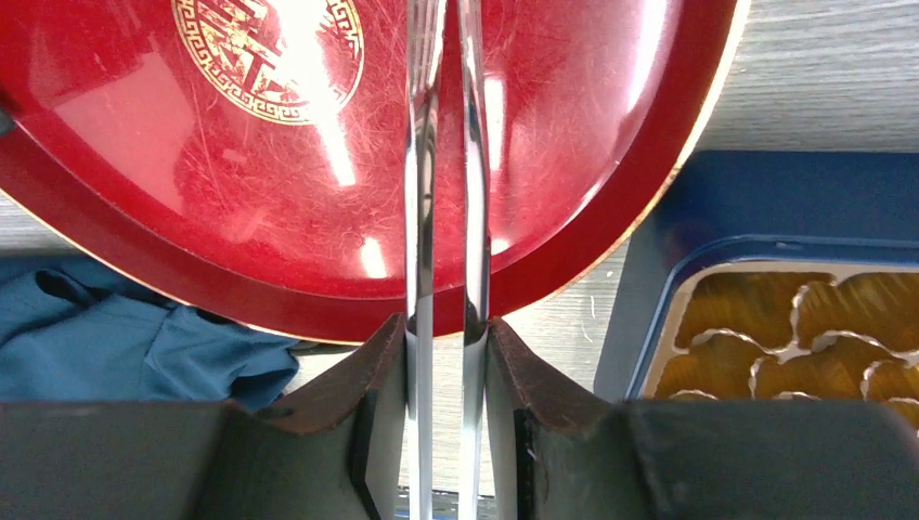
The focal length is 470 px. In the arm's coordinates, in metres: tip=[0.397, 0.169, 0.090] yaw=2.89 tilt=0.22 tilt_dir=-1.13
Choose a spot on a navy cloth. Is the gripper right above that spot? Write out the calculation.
Navy cloth: at (103, 341)
Where the gripper would land: (470, 198)
Gap right in the image ≈ -0.210 m
Gap up in the image ≈ -0.099 m
Image right, in the arm's axes = (cos(yaw), sin(yaw)) = (cos(2.89), sin(2.89)) = (-0.969, 0.249)
Image up, in the arm's axes = (-sin(yaw), cos(yaw)) = (-0.249, -0.969)
Move = gap right * image right + gap up * image up = -0.210 * (-0.969, 0.249) + (-0.099) * (-0.249, -0.969) = (0.228, 0.044) m
Target = tip + move = (0.397, 0.169) + (0.228, 0.044) = (0.625, 0.213) m
Length of the move = sqrt(0.228^2 + 0.044^2) = 0.232 m
Lined up (within 0.02 m)? 0.232 >= 0.02, so no
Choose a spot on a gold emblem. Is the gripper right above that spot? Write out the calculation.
Gold emblem: at (275, 49)
Where the gripper would land: (470, 198)
Gap right in the image ≈ -0.073 m
Gap up in the image ≈ 0.061 m
Image right, in the arm's axes = (cos(yaw), sin(yaw)) = (cos(2.89), sin(2.89)) = (-0.969, 0.249)
Image up, in the arm's axes = (-sin(yaw), cos(yaw)) = (-0.249, -0.969)
Move = gap right * image right + gap up * image up = -0.073 * (-0.969, 0.249) + 0.061 * (-0.249, -0.969) = (0.056, -0.077) m
Target = tip + move = (0.397, 0.169) + (0.056, -0.077) = (0.453, 0.092) m
Length of the move = sqrt(0.056^2 + (-0.077)^2) = 0.095 m
Lined up (within 0.02 m)? 0.095 >= 0.02, so no
